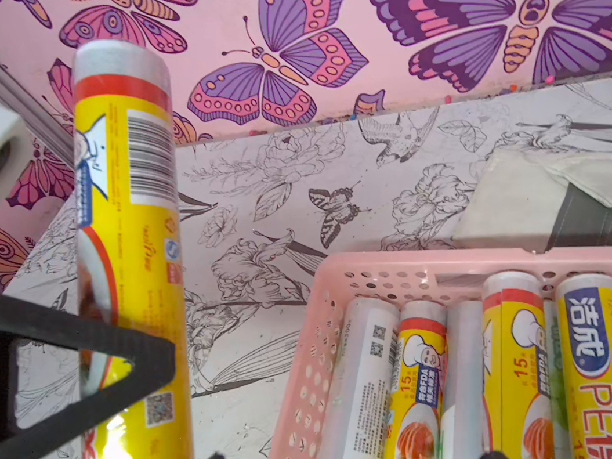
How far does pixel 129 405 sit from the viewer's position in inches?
5.48

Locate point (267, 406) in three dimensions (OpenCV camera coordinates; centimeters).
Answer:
(-3.3, 15.2, 35.7)

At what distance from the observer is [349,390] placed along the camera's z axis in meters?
0.283

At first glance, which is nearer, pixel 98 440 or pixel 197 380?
pixel 98 440

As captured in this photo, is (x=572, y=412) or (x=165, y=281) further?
(x=572, y=412)

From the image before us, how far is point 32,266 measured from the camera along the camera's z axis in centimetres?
65.9

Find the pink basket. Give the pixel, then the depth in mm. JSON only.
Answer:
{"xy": [500, 261], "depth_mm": 258}

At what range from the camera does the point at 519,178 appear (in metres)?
0.378

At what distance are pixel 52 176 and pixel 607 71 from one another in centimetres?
91.8

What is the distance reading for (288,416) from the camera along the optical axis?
0.837 ft

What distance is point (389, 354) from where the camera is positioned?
0.300 m

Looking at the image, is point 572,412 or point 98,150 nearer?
point 98,150

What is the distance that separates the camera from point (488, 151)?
425 mm

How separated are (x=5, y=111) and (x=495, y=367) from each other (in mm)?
261

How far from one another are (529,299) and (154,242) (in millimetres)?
221

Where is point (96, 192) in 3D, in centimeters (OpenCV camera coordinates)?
(-7.9, -1.3, 16.3)

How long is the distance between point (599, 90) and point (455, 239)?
0.242 m

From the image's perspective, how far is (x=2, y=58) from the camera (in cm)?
71.6
